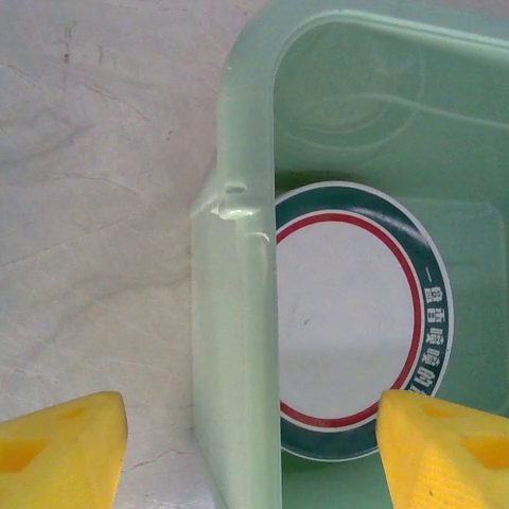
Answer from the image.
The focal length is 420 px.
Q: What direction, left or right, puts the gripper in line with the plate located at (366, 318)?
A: right
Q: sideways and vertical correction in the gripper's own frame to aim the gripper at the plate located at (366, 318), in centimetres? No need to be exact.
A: right 8 cm and down 10 cm
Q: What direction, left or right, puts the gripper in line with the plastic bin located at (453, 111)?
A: right
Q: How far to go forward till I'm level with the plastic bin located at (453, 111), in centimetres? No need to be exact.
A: 14 cm
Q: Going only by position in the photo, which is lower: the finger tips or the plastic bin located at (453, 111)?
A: the finger tips
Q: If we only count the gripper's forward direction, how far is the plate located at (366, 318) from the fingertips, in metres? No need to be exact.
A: 0.18 m
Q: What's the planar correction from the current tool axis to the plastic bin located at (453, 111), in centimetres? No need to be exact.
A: right 10 cm and up 5 cm
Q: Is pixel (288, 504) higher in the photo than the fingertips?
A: no
